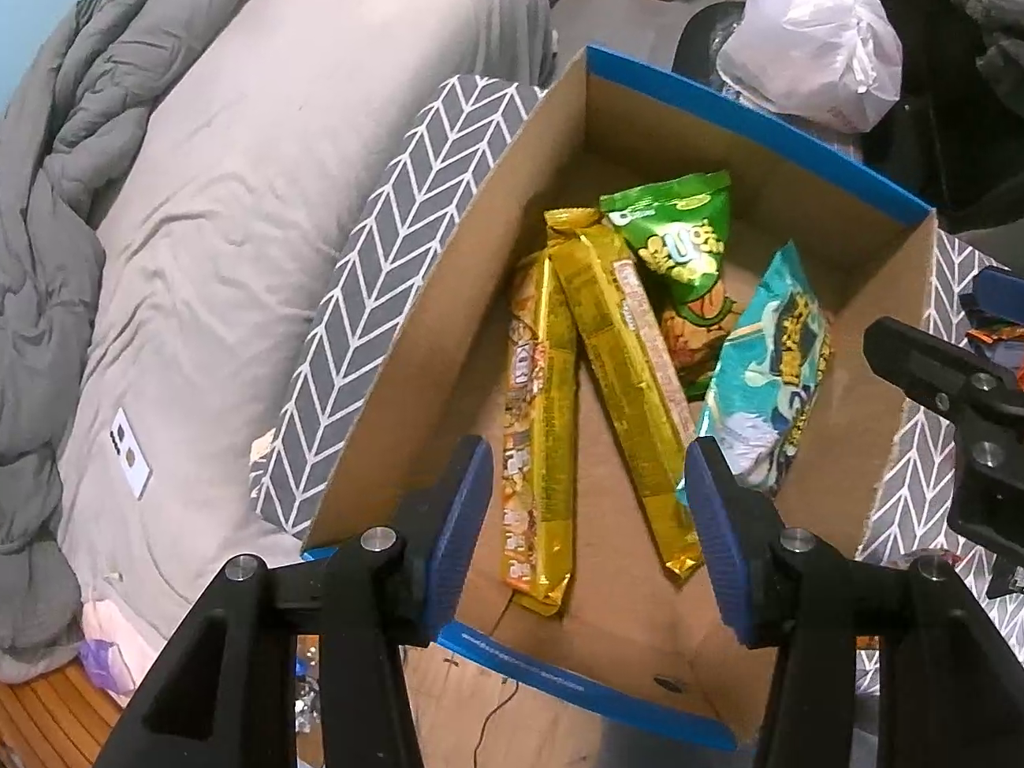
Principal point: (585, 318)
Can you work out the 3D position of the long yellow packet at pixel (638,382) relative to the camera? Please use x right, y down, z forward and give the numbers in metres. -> (0.028, 0.032, 0.247)
